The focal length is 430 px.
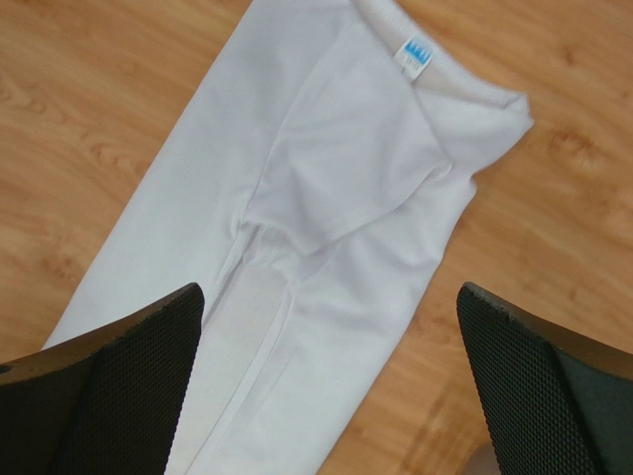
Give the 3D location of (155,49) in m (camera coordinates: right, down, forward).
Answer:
(-0.128, -0.150, 0.343)

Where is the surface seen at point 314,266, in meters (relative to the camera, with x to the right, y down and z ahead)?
(-0.001, 0.023, 0.349)

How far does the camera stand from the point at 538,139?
1.109ft

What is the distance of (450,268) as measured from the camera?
0.346 meters

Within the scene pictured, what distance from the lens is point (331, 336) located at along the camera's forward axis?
35.1cm

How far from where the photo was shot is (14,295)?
0.357 meters

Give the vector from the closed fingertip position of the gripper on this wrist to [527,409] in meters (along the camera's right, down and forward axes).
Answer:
(0.041, 0.022, -0.057)

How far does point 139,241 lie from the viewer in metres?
0.352

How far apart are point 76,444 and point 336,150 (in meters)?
0.292

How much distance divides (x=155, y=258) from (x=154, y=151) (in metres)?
0.086

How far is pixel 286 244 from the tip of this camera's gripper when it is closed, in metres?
0.201

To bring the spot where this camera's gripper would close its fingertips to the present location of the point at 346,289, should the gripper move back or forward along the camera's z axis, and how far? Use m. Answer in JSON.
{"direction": "forward", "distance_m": 0.200}

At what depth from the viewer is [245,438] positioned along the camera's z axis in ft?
1.175

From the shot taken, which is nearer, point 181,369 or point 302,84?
point 181,369

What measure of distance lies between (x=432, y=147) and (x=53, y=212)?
311mm

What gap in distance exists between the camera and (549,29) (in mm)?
333

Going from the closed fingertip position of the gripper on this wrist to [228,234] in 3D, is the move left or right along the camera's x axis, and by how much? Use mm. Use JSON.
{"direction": "left", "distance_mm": 77}

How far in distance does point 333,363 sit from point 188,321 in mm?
239

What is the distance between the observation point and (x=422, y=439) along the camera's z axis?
0.354 meters

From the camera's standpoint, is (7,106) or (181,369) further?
(7,106)

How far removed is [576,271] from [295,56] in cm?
29.0

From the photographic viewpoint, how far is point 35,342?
35.9 centimetres

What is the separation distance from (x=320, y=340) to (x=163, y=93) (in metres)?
0.237

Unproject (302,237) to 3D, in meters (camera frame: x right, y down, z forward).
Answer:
(-0.011, 0.000, 0.348)
